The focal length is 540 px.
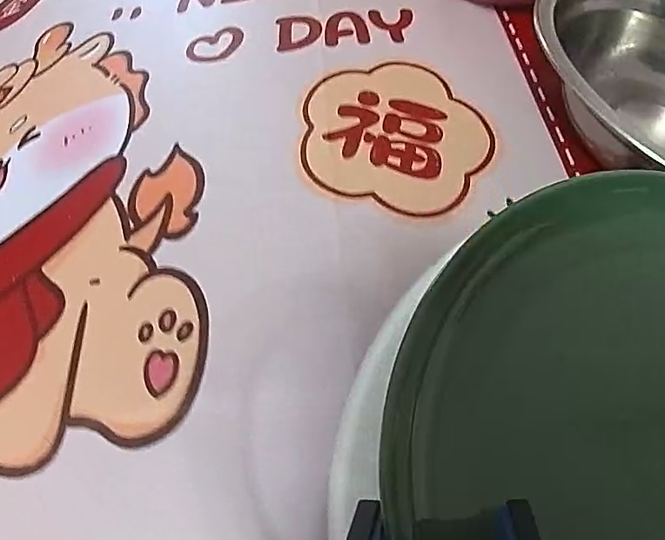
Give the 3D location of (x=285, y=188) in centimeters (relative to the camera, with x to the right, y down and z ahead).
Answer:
(-1.9, -3.2, 21.1)

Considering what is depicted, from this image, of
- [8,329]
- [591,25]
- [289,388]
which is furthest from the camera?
[591,25]

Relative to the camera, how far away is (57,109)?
25.1 cm

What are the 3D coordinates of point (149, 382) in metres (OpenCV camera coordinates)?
(-0.065, 0.036, 0.177)

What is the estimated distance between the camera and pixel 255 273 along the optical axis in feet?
0.635

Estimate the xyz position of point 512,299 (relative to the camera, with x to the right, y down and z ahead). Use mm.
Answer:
(46, 7, 133)

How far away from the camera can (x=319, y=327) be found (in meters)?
0.182

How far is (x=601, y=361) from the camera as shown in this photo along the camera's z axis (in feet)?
0.422

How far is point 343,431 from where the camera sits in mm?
149

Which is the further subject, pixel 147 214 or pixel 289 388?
pixel 147 214

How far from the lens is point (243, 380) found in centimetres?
17.5

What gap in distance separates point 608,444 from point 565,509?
0.85 inches

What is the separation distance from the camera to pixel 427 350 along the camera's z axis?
12.4cm

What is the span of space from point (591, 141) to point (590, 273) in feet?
0.283

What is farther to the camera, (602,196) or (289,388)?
(289,388)

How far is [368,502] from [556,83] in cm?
21.8

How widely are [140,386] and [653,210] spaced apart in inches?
6.98

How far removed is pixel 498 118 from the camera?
0.739 ft

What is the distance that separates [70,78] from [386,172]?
0.191 meters

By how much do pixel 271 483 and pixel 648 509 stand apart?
0.370 ft

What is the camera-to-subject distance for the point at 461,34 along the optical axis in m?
0.256

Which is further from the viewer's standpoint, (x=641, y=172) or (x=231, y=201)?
(x=231, y=201)

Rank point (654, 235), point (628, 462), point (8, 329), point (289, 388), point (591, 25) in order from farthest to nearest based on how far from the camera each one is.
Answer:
point (591, 25) > point (8, 329) > point (289, 388) > point (654, 235) > point (628, 462)
